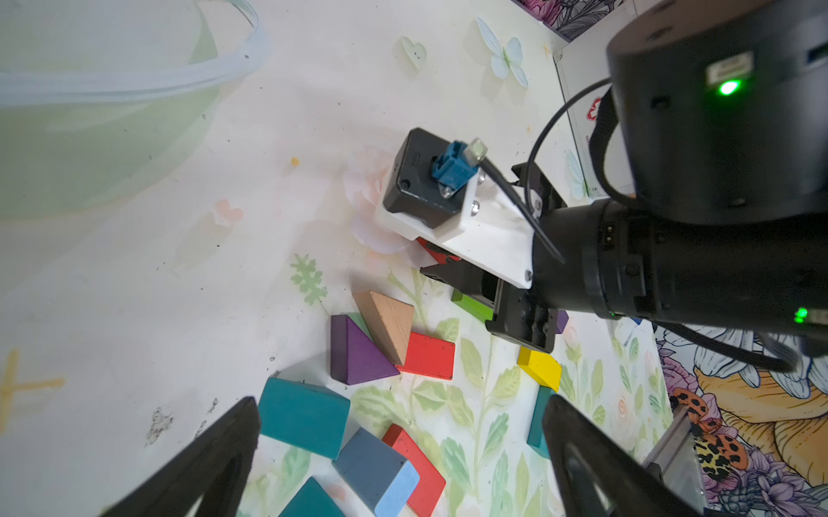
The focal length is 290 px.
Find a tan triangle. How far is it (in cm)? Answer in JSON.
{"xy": [389, 315], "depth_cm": 21.1}
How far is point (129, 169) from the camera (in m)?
0.17
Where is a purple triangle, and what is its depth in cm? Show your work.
Position in the image: (360, 363)
Opposite edges: (331, 376), (371, 340)
Size in the image = sqrt((371 - 331)^2 + (376 - 340)^2) = 54 px
Actual size ≈ 3.7 cm
Distance = focal length * actual size / size in the image = 290 * 3.7 / 54 = 19.9 cm
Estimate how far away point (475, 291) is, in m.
0.19
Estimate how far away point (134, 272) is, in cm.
15.8
